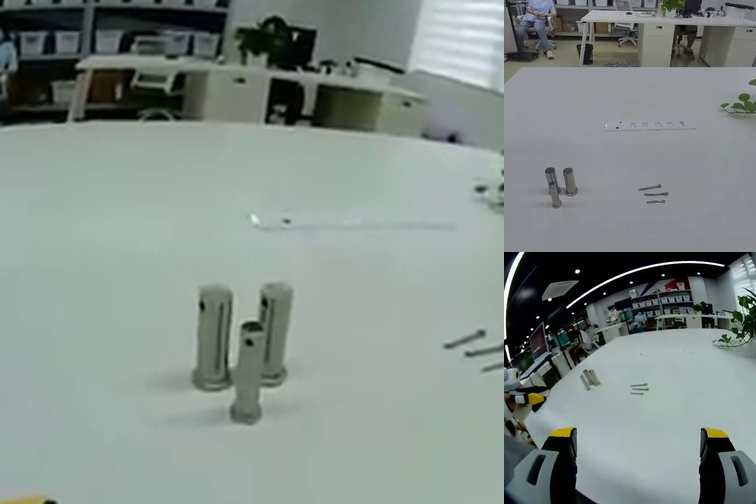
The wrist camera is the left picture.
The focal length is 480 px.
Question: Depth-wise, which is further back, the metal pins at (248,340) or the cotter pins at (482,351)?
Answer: the cotter pins

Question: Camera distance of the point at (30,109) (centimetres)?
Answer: 435.5 cm

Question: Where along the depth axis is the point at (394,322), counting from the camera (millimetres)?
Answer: 380 mm

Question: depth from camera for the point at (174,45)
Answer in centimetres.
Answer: 465.1 cm

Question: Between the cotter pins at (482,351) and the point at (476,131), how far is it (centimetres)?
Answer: 338.1 cm

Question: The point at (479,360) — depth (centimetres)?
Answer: 34.0 cm

